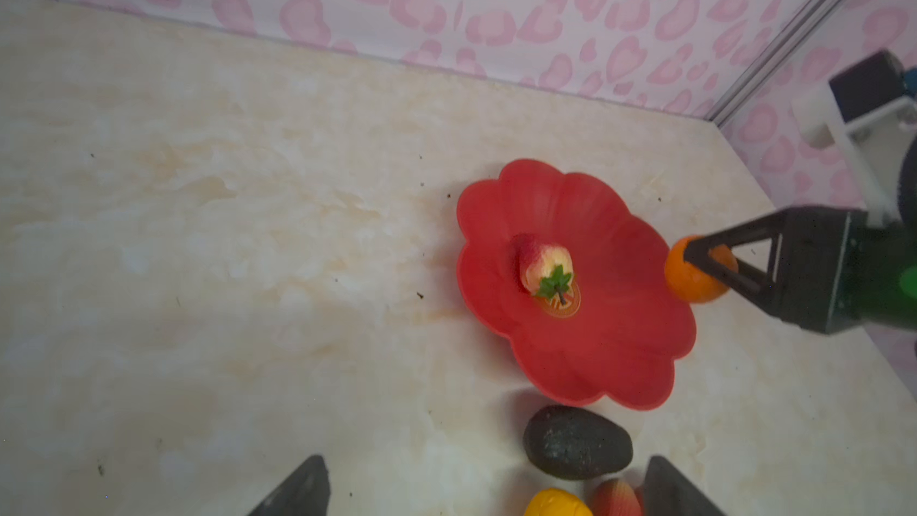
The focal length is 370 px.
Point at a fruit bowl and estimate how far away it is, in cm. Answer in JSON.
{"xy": [607, 346], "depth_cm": 36.4}
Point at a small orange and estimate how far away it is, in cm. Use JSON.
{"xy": [690, 283], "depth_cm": 28.8}
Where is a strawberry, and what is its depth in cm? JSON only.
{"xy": [614, 505], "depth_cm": 26.4}
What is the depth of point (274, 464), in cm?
23.7
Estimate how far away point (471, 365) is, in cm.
31.5
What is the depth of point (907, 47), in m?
0.55
